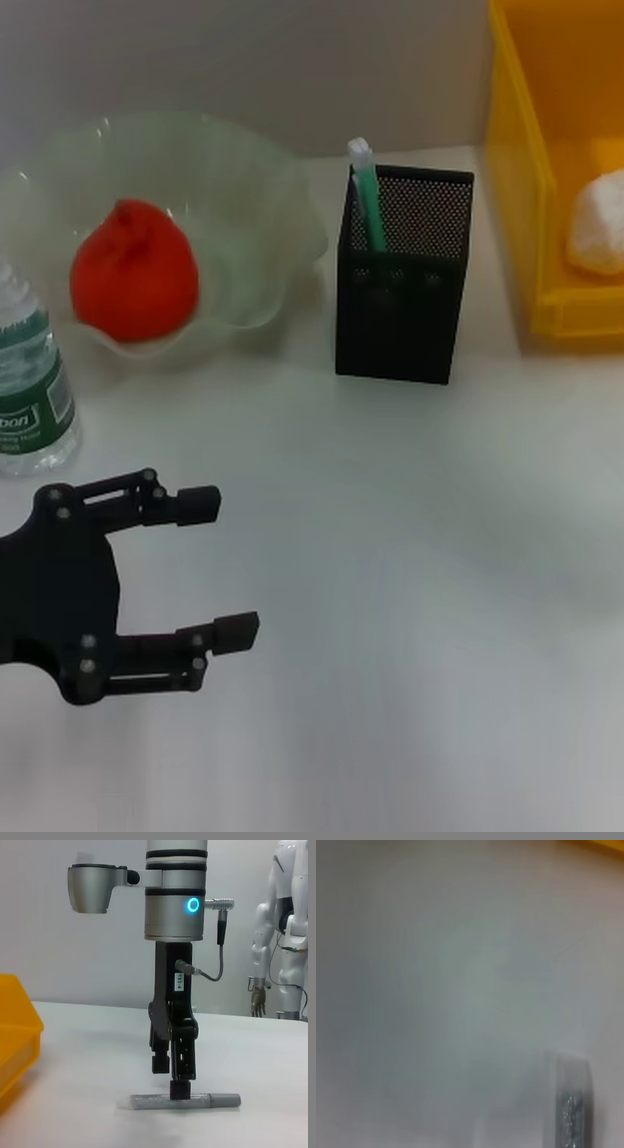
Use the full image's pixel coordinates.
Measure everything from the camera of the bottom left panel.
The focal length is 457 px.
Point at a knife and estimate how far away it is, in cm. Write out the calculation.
Location: (185, 1103)
Opposite edges: (121, 1102), (240, 1100)
Size in the image = √((240 - 121)² + (1102 - 1100)²) = 119 px
Actual size ≈ 12.5 cm
Distance from the camera = focal length · actual size / size in the image = 457 · 12.5 / 119 = 48.0 cm
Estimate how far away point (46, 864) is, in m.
0.82
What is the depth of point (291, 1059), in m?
0.62
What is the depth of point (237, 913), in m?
2.52
